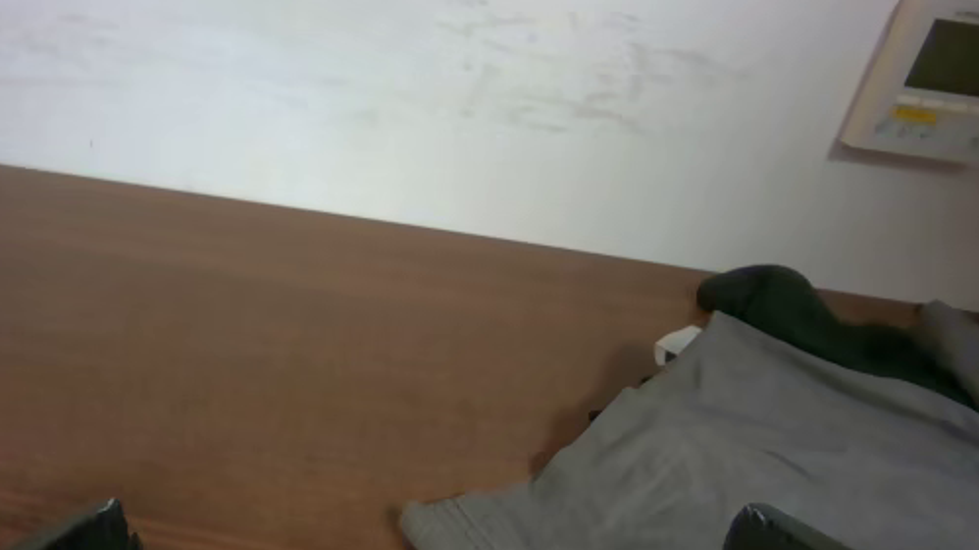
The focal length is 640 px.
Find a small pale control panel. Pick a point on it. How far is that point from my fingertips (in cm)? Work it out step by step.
Where the fingertips would meet: at (426, 534), depth ≈ 9.5 cm
Small pale control panel: at (954, 77), depth ≈ 53.1 cm
Ahead = object depth − fingertip depth = 53.1 − 9.5 = 43.6 cm
Right of the fingertips ≈ 44.4 cm
Down from the fingertips ≈ -22.2 cm
Straight-line distance = √(ahead² + right² + down²) = √(43.6² + 44.4² + (-22.2)²) = 66.1 cm
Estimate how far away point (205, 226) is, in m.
0.570
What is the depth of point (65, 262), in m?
0.483
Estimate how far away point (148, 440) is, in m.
0.335
